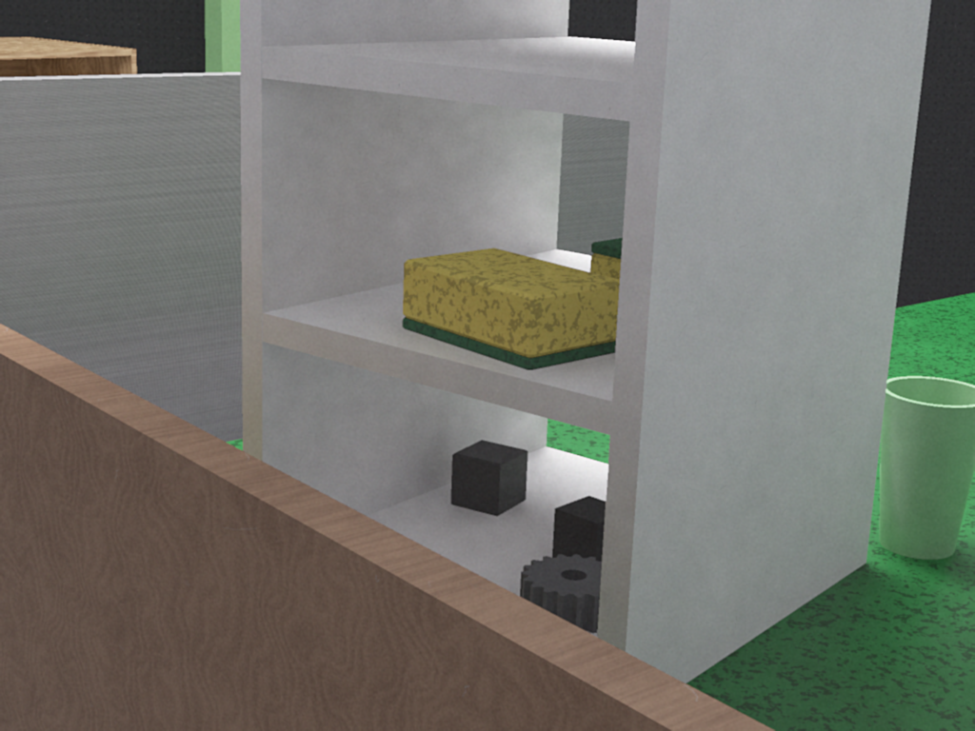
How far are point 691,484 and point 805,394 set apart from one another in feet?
0.374

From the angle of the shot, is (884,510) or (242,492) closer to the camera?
(242,492)

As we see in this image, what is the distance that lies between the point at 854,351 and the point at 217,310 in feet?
2.065

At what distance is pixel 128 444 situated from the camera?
21.86 inches

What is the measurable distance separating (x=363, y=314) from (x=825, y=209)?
249 mm

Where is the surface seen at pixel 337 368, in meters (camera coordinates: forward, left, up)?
(0.851, 0.086, -0.002)

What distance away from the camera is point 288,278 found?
2.641 feet

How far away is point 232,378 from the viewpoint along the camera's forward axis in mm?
1300

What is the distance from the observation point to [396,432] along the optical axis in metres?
0.904

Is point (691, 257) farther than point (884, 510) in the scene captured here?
No

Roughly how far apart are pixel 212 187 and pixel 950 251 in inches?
156.12

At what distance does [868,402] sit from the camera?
0.851 metres

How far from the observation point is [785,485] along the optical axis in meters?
0.785

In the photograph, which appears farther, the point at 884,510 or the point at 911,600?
the point at 884,510

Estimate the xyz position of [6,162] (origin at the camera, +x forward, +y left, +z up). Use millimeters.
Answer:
(1125, 365, 154)

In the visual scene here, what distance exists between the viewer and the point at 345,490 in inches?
34.53

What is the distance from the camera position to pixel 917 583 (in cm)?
86.9
